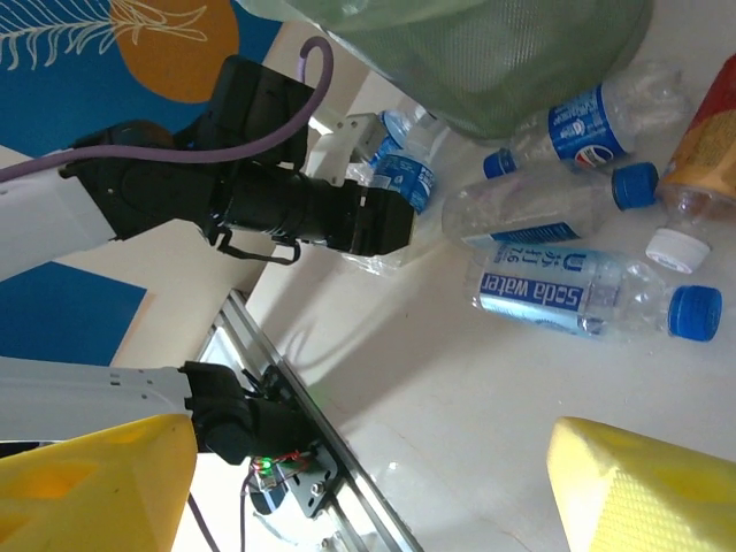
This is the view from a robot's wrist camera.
<question>How far away does the spot at (137,461) sit from the point where this was shot?</question>
<answer>approximately 0.072 m</answer>
<question>Not the pixel distance, the real one: how far is the spot at (615,178) from the spot at (489,138)?</question>
<answer>approximately 0.150 m</answer>
<question>The spot at (533,514) or the spot at (236,308), which one's closer?</question>
<answer>the spot at (533,514)</answer>
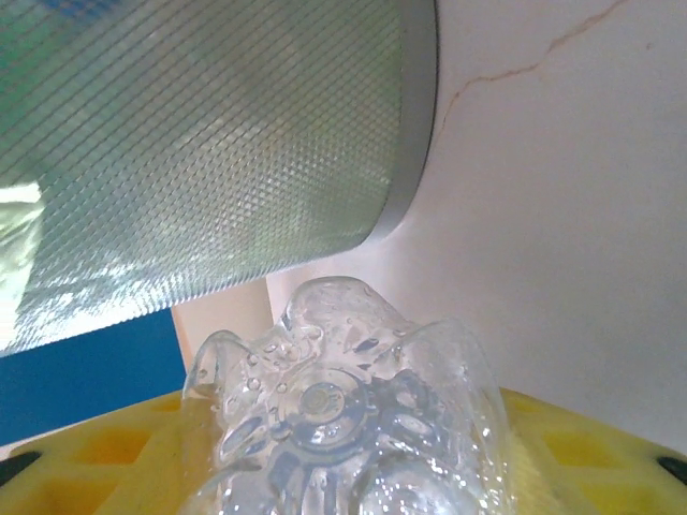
<question>How far away does the spot at (586,78) sit from the point where this was shot?</question>
<answer>approximately 0.117 m</answer>
<question>Not the pixel distance, the real one: how far is the spot at (104,31) from the spot at (94,219)?</question>
<answer>approximately 0.056 m</answer>
<question>The spot at (104,31) or the spot at (167,428), which one's closer?</question>
<answer>the spot at (167,428)</answer>
